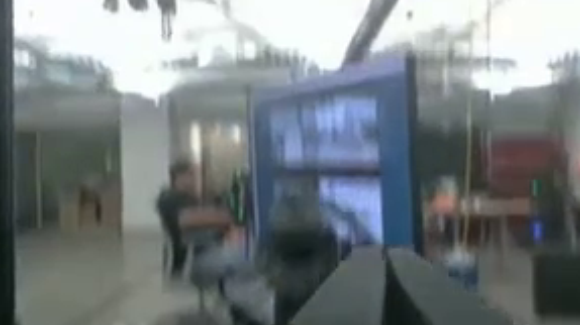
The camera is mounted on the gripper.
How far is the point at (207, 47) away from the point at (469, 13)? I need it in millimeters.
approx. 2022 millimeters
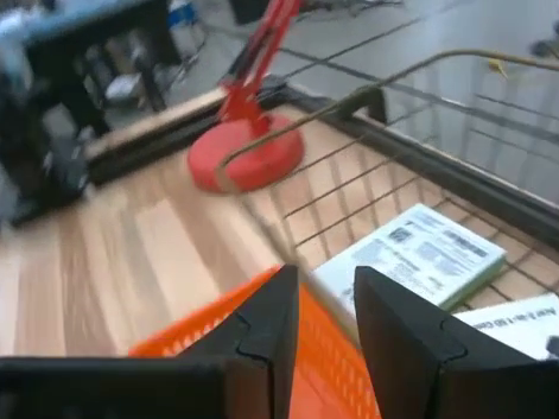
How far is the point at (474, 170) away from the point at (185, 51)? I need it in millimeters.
approx. 4004 millimeters
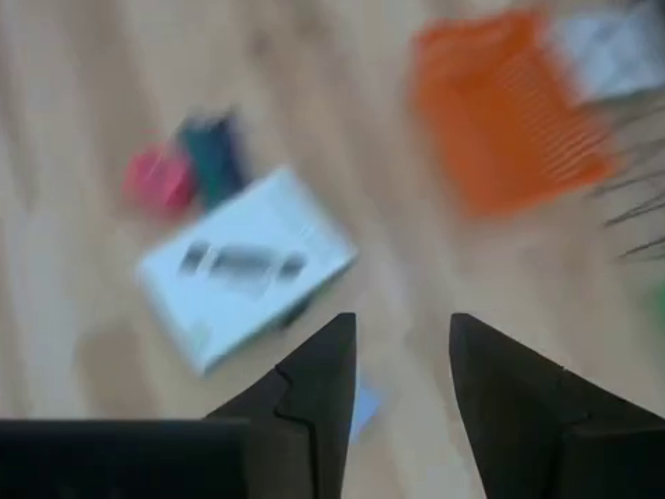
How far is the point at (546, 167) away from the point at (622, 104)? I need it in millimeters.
approx. 115 millimeters
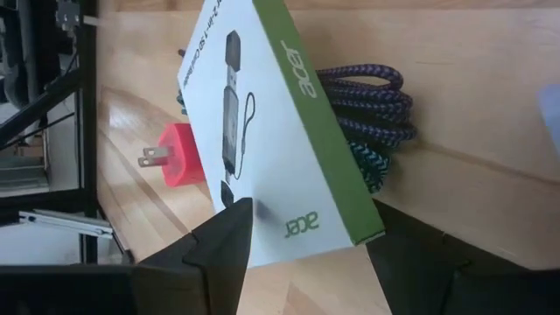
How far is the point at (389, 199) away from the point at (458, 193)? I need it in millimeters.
approx. 25 millimeters
